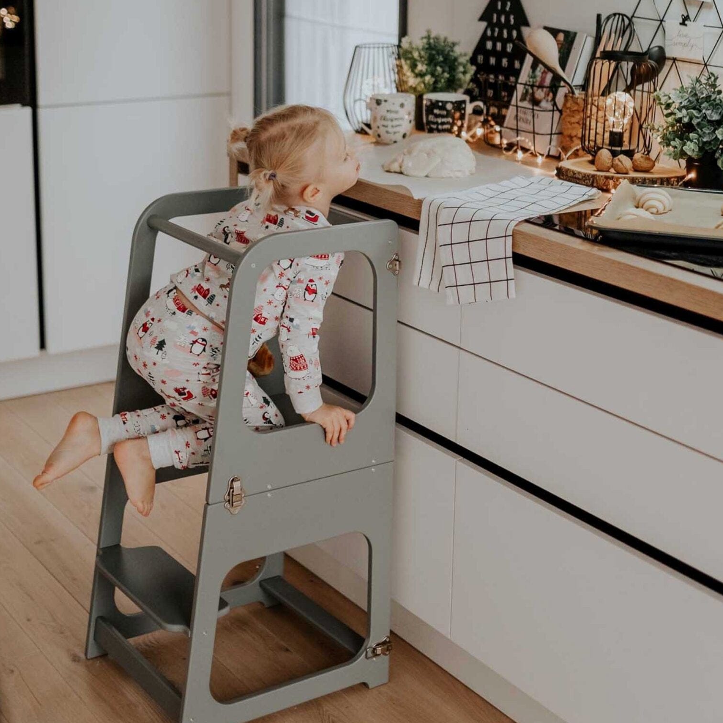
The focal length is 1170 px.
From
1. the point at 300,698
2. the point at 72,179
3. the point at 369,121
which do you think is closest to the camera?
the point at 300,698

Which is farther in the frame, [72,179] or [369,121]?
[72,179]

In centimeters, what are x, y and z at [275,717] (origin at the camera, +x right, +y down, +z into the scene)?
(-15, 63, 206)

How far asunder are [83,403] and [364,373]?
1467mm

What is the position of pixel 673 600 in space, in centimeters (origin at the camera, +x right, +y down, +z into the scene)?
(43, 33, 162)

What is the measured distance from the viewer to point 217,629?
2.35 m

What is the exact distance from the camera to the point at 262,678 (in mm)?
2164

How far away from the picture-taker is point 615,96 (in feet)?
7.14

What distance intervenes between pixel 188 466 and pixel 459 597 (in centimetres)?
52

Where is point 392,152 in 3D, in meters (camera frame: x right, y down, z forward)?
(0.06, -0.42, 2.36)

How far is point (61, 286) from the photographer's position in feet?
10.8

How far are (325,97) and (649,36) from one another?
47.6 inches

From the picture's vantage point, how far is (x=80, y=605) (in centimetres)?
238

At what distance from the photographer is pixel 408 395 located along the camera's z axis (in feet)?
6.90

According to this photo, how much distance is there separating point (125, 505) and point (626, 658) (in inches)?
38.5

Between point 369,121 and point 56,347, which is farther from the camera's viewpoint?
point 56,347

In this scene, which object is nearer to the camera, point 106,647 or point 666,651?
point 666,651

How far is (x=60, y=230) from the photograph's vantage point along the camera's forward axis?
323 cm

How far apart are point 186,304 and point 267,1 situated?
5.43 ft

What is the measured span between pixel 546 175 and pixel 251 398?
2.30ft

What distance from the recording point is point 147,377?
2002 mm

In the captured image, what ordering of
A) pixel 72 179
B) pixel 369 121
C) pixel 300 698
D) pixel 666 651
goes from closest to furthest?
pixel 666 651, pixel 300 698, pixel 369 121, pixel 72 179

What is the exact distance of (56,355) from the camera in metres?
3.45
